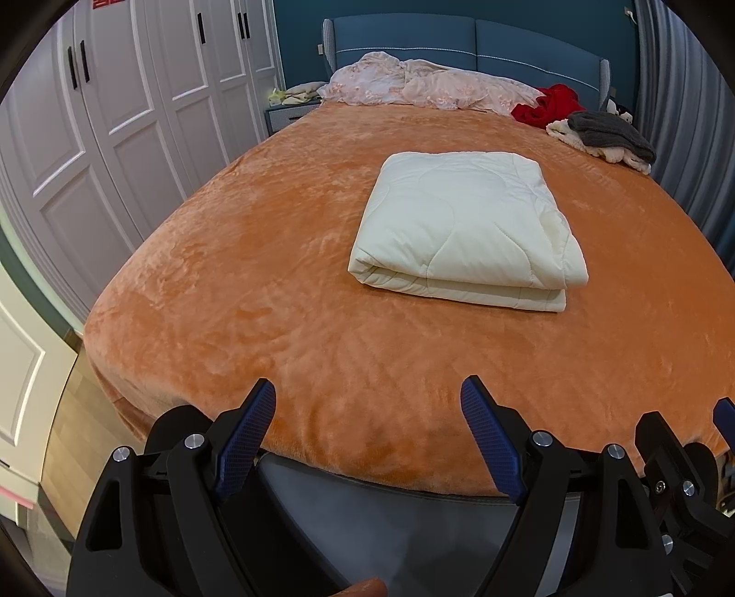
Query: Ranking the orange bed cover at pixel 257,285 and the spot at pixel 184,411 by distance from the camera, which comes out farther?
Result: the orange bed cover at pixel 257,285
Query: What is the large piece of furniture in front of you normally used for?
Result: Sleeping on
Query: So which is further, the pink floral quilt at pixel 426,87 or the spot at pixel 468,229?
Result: the pink floral quilt
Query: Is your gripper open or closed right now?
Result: Open
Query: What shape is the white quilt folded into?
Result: Roughly a rectangle
